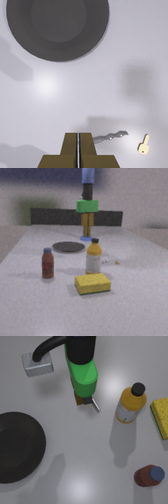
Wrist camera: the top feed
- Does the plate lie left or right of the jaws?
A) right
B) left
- B
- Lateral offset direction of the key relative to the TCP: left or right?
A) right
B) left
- A
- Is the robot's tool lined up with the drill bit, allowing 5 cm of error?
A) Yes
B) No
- B
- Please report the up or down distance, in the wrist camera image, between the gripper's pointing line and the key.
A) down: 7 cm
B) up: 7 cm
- A
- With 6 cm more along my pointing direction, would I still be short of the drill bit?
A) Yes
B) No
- A
